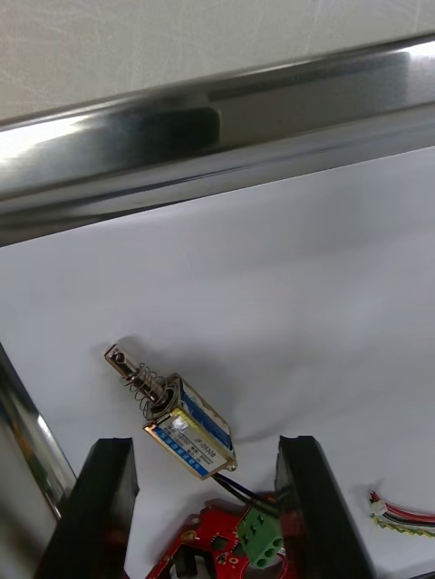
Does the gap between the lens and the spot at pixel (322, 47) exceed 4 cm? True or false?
True

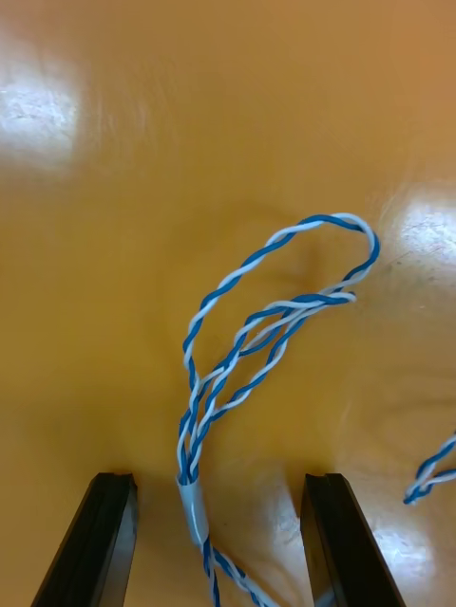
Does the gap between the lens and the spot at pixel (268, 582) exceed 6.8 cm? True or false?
True

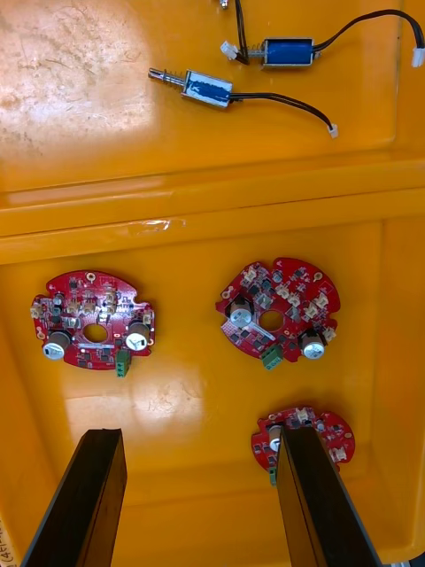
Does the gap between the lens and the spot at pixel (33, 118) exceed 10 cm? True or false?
True

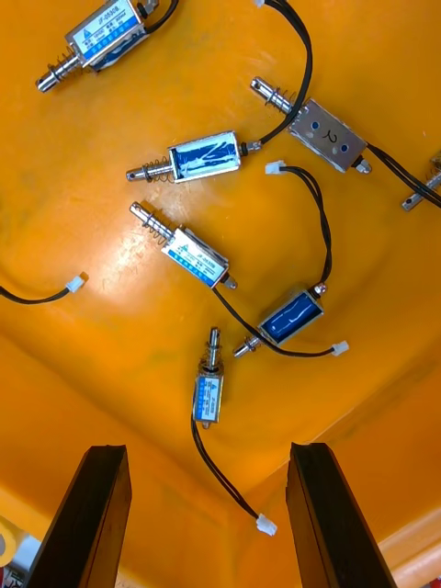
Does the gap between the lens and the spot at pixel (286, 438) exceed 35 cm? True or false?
False

